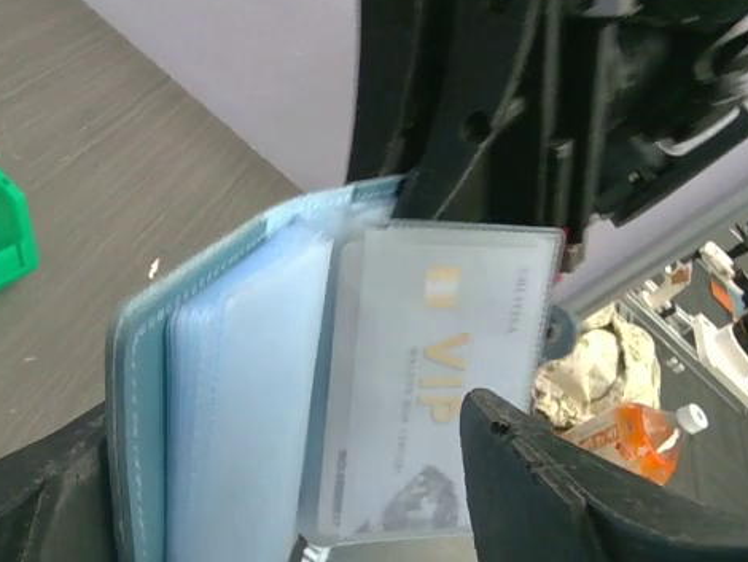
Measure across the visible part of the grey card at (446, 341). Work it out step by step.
True size ≈ 8.7 cm
Endpoints: (417, 536), (464, 226)
Size in pixels = √((464 − 417)² + (536 − 226)²) = 314 px
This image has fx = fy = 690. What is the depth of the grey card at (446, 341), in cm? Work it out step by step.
Depth = focal length × true size / size in pixels = 690 × 8.7 / 314 = 19.1 cm
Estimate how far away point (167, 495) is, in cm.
11.1
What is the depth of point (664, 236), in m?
0.825
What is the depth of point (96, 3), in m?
0.854
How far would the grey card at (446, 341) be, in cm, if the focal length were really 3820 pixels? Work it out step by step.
Depth = focal length × true size / size in pixels = 3820 × 8.7 / 314 = 105.8 cm
